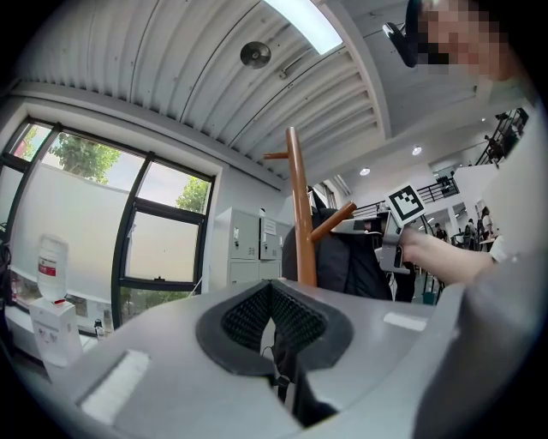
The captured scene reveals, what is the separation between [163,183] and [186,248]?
87.6 cm

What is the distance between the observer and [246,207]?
1.893m

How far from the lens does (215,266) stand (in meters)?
1.119

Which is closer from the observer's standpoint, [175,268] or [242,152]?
[175,268]

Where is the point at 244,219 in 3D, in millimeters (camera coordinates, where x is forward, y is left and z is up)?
(1193, 268, -15)

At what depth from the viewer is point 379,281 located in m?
0.199

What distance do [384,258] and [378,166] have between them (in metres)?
8.942

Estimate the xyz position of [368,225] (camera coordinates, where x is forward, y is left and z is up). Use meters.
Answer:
(0.215, -0.183, -0.015)

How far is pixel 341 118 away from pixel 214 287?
7.844ft

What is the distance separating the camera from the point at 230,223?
1080 mm

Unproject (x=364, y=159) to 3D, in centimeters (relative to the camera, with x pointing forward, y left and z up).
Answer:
(160.8, -137.1, 89.1)

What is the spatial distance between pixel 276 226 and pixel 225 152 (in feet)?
4.110

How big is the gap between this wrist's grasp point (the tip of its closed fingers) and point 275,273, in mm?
1310

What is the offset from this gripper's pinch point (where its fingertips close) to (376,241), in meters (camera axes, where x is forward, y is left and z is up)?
(0.110, -0.202, 0.006)

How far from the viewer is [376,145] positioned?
1.395 m

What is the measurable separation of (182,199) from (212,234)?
0.698 m

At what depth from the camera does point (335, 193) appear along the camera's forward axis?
6994 millimetres

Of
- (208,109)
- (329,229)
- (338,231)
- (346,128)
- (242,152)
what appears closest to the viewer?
(329,229)

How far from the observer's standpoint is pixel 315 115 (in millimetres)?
1289

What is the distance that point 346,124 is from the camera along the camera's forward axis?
137.9 centimetres

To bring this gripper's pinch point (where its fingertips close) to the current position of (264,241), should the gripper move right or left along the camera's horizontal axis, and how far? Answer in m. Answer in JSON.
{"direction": "left", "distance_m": 0.096}

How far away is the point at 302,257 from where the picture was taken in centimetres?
20.8

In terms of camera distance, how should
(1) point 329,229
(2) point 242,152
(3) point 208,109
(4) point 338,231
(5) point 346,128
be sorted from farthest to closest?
1. (2) point 242,152
2. (5) point 346,128
3. (3) point 208,109
4. (4) point 338,231
5. (1) point 329,229

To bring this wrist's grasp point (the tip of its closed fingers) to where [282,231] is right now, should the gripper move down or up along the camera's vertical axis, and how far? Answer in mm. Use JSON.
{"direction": "down", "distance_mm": 104}

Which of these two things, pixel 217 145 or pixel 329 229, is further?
pixel 217 145

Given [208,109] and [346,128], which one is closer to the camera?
[208,109]

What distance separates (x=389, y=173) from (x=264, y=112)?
26.264 ft
